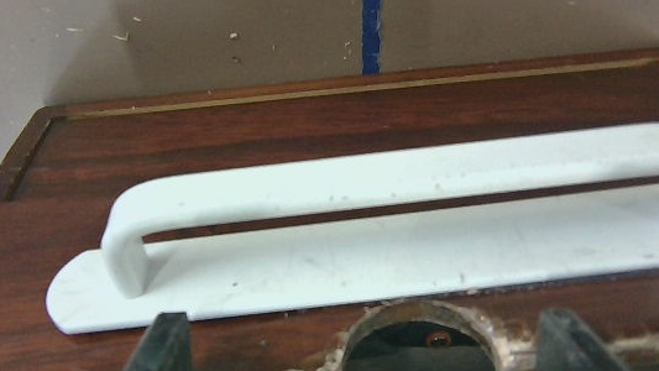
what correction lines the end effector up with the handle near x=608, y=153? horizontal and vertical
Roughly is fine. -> 7 centimetres right, 4 centimetres up.
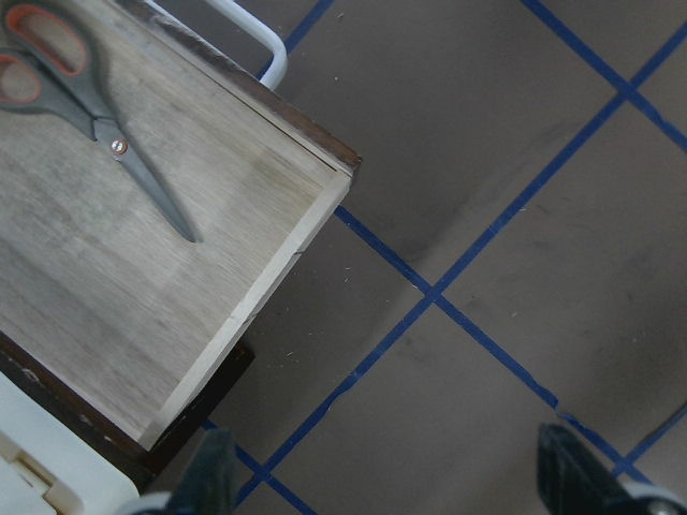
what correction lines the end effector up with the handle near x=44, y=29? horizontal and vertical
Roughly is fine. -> 22 centimetres left, 19 centimetres up.
